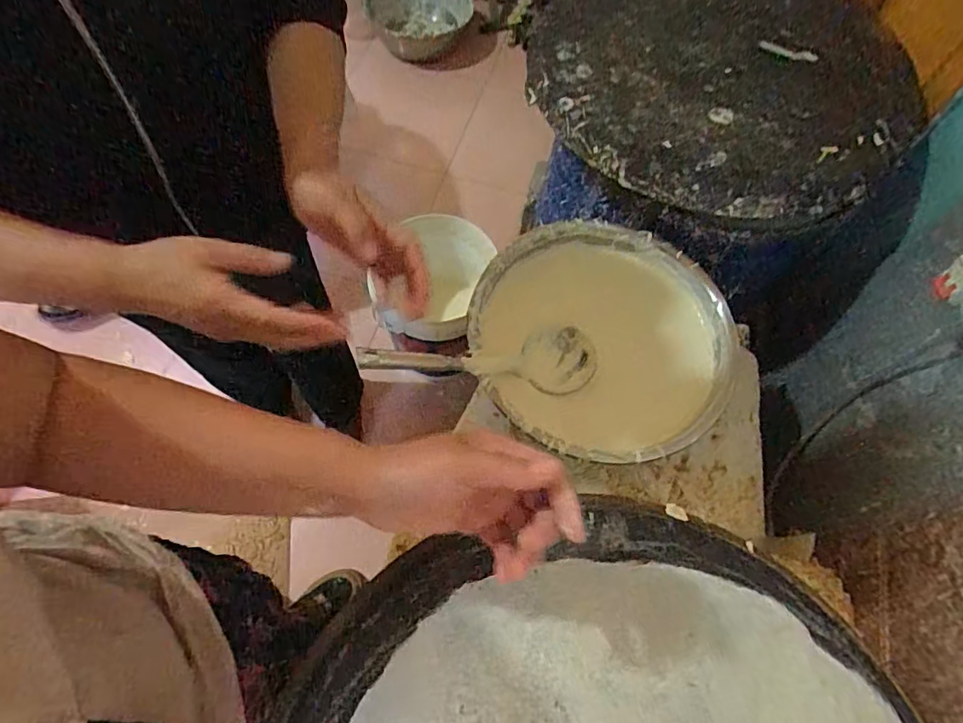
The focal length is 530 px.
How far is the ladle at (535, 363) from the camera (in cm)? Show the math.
Endpoints: (357, 366), (592, 343)
Real size ≈ 33.2 cm
Size in pixels = sqrt((592 - 357)^2 + (366 - 343)^2) = 236 px
Distance from the camera = focal length * real size / size in pixels = 530 * 33.2 / 236 = 74.6 cm
